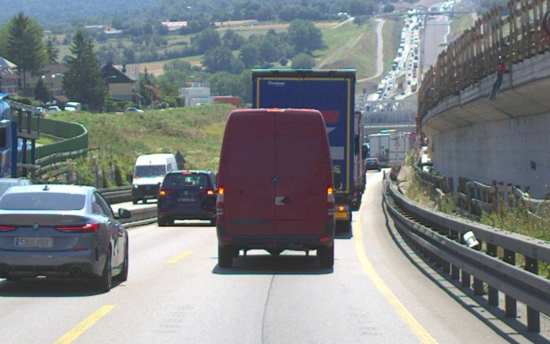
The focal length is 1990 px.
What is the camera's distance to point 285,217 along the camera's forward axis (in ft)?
105

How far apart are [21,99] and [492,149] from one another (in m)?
25.4

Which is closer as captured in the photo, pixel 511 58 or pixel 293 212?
pixel 293 212

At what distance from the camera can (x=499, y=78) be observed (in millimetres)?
59128

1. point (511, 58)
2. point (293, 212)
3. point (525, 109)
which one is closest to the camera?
point (293, 212)

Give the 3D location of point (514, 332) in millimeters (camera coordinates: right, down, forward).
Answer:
(2443, 1627, 20302)

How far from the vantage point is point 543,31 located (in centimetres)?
4626

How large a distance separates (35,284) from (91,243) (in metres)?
2.88

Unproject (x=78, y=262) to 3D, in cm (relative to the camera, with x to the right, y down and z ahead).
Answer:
(-251, 115, 2537)

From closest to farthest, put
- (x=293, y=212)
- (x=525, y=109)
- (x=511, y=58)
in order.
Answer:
(x=293, y=212)
(x=511, y=58)
(x=525, y=109)

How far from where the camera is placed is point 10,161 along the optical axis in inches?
2313

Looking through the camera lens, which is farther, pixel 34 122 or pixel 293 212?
pixel 34 122

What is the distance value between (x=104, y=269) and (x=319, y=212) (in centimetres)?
704

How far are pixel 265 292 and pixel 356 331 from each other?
22.4 feet

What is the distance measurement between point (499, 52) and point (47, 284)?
104 ft

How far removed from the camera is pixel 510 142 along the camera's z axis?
71149 millimetres

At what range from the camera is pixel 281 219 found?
32.0 metres

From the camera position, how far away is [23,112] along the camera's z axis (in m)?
59.4

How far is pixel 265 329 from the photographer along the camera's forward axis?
2058 cm

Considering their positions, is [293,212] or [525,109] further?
[525,109]

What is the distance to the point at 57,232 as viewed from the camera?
2561 cm

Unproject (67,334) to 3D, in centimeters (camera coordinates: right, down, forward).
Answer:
(-206, 160, 1972)

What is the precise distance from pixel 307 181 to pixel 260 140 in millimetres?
1001
